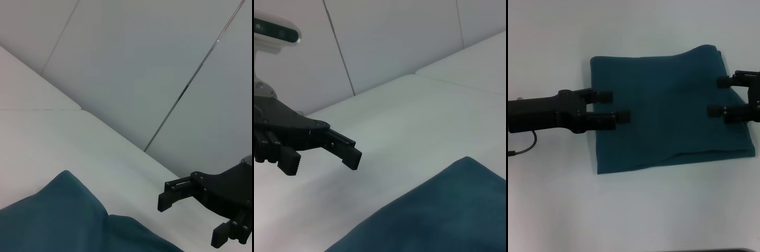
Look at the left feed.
The range from the camera to point x=15, y=60 is 0.920 metres.
The estimated depth of the shirt located at x=45, y=223 from the camera is 0.353 metres.
Measured from the camera, the farther of point x=112, y=173 and point x=165, y=139 is point x=165, y=139.
Between point x=251, y=166 and the shirt located at x=45, y=223, the distance is 0.256 metres.
Point x=100, y=168 has a depth from the camera of 0.585 metres.
Point x=251, y=166 has a depth from the camera of 0.401 metres.
